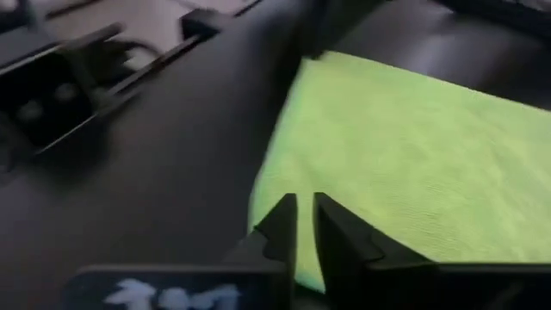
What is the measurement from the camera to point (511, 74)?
0.271 meters

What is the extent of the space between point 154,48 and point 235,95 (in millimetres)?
80

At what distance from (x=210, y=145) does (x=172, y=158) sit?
2.2 centimetres

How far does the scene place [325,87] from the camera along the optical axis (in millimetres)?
210

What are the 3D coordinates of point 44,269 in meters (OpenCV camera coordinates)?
(-0.098, 0.047, 0.116)

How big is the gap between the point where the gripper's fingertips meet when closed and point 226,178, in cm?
6.0

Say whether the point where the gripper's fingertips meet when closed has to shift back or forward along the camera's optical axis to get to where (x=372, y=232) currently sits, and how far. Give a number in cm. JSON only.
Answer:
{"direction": "back", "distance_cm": 3.7}

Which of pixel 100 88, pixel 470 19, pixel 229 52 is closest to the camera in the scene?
pixel 100 88

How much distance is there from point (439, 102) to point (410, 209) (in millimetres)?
107

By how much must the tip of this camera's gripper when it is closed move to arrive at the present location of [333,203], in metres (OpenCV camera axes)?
(0.008, -0.003, -0.015)

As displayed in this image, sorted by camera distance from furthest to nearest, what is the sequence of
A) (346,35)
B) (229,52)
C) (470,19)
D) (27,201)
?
(470,19), (346,35), (229,52), (27,201)

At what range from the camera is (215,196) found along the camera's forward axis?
0.484 ft

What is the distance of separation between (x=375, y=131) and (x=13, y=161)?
206mm

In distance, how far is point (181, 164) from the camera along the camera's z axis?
15.6cm

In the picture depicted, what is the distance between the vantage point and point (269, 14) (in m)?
0.274

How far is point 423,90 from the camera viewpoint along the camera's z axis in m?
0.221

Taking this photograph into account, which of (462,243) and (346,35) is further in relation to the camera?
(346,35)

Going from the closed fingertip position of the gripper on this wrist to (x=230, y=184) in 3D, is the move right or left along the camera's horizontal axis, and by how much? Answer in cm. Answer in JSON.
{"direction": "left", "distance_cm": 3.7}

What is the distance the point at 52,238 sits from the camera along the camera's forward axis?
124 millimetres

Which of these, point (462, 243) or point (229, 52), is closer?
point (462, 243)

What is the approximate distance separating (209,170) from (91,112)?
0.246 ft

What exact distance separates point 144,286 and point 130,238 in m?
0.108

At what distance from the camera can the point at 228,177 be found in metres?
0.156

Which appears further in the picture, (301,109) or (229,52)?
(229,52)

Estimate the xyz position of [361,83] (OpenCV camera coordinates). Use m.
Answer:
(0.065, -0.058, 0.218)

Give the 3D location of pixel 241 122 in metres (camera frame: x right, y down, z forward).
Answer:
(-0.024, -0.022, 0.182)

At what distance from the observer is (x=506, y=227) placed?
0.512ft
